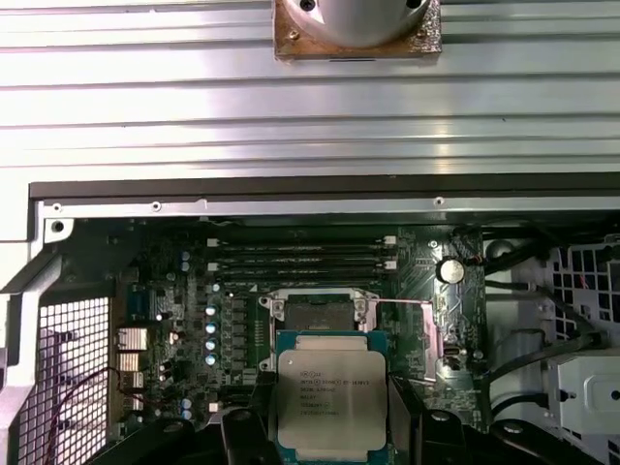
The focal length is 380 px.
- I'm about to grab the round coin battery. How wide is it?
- About 2.4 cm across.
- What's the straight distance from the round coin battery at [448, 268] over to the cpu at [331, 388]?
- Roughly 20.6 cm.
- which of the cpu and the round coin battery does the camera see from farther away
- That would be the round coin battery.
